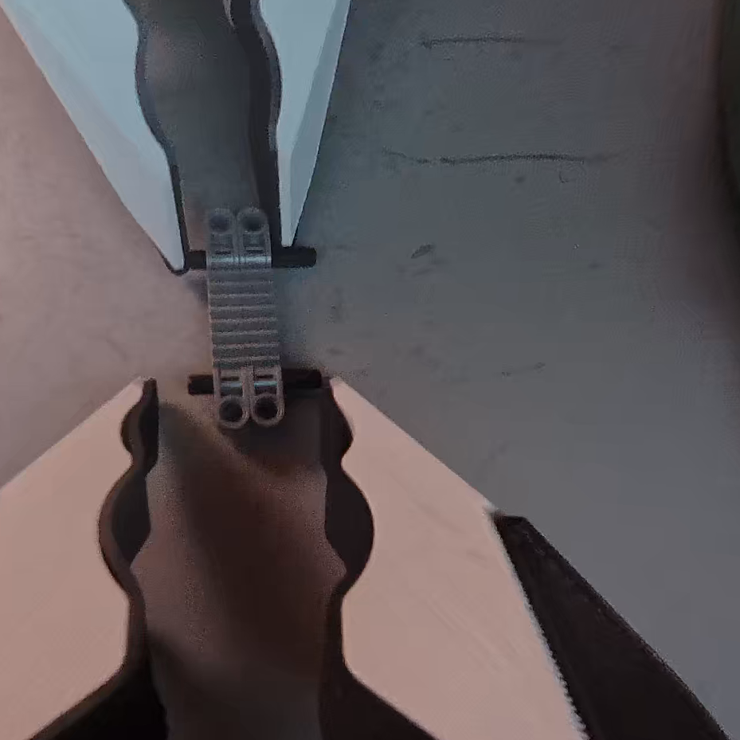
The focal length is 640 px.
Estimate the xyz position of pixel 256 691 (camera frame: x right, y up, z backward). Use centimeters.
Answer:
(-2.6, -7.1, -13.1)

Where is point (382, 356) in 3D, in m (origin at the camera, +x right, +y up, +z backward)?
(0.001, 0.002, -0.163)

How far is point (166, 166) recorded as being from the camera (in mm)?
138

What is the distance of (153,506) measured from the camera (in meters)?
0.141

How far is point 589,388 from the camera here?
0.168m

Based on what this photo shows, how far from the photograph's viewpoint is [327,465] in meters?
0.131

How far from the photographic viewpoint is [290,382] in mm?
153

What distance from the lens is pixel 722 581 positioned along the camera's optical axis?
156 mm

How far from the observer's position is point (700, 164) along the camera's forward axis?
19.5 cm

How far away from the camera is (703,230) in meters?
0.188

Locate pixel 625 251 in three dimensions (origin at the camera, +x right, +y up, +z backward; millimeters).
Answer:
(61, 28, -183)

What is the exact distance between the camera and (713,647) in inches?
5.93
